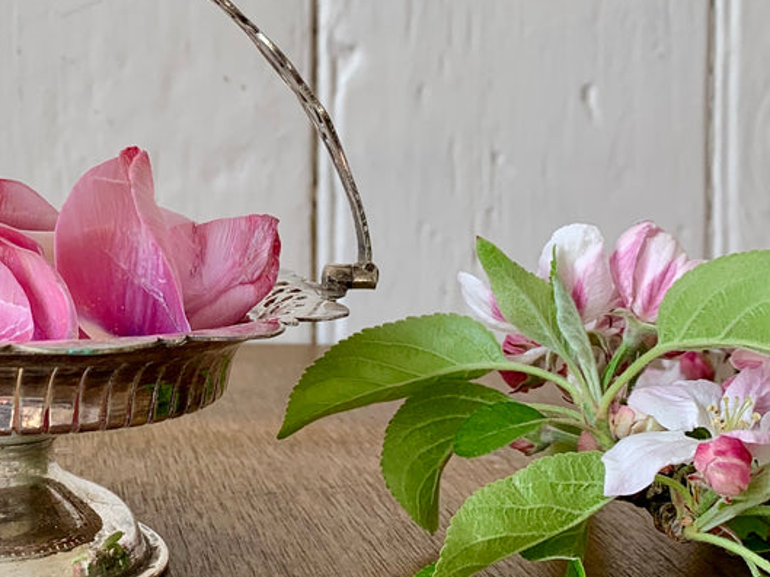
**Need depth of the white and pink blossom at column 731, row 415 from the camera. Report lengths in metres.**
0.379 m

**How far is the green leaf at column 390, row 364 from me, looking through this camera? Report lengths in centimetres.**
41.7 cm

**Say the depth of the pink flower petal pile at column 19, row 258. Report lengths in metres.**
0.389 m

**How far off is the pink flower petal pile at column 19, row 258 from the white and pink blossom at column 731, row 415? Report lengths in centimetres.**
12.2 cm

